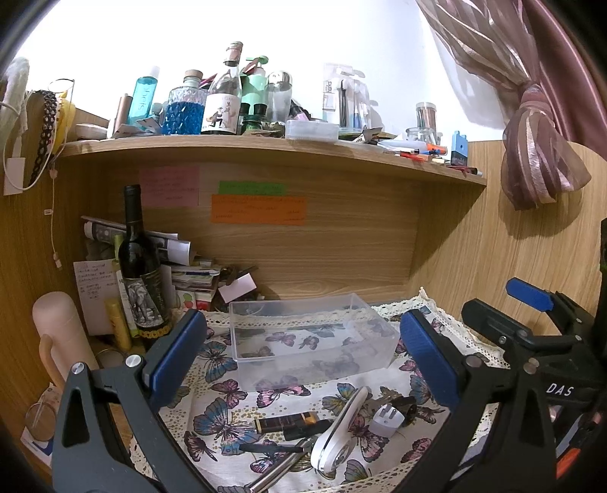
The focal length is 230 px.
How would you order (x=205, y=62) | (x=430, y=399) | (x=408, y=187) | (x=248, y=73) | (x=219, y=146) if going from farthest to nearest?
1. (x=408, y=187)
2. (x=205, y=62)
3. (x=248, y=73)
4. (x=430, y=399)
5. (x=219, y=146)

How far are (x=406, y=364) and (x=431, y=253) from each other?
299mm

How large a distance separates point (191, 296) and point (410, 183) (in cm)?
57.0

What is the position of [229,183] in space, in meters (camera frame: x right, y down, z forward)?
(-0.155, -0.129, 0.457)

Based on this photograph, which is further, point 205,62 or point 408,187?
point 408,187

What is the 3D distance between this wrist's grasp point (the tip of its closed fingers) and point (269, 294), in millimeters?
426

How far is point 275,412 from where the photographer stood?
0.830ft

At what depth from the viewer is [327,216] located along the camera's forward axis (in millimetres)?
526

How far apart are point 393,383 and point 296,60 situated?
0.690 metres

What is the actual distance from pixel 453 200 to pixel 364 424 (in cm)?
48.4

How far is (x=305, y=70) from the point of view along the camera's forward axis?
1.428ft

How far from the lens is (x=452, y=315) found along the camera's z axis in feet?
1.456

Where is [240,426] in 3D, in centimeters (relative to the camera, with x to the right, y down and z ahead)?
(-8.1, 23.0, 22.3)

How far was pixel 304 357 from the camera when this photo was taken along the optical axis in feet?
0.946

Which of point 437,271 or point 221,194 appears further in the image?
point 437,271

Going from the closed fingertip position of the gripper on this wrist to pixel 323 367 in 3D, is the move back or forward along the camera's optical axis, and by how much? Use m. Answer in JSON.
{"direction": "forward", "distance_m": 0.176}

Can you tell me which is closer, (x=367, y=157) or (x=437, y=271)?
(x=367, y=157)

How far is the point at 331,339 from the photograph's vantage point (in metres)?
0.432

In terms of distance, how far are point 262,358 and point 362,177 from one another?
0.436m

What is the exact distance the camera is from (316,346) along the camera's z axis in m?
0.410

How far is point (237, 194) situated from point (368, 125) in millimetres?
328

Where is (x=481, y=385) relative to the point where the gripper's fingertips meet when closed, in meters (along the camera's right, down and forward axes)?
(0.057, 0.009, -0.083)

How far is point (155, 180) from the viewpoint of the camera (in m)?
0.412

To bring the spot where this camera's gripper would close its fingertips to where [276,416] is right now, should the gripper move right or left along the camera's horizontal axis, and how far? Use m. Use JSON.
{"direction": "left", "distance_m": 0.036}

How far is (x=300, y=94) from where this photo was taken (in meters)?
0.450

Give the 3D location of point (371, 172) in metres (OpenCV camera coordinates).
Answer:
(0.148, -0.159, 0.479)

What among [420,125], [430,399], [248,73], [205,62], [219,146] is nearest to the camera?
[219,146]
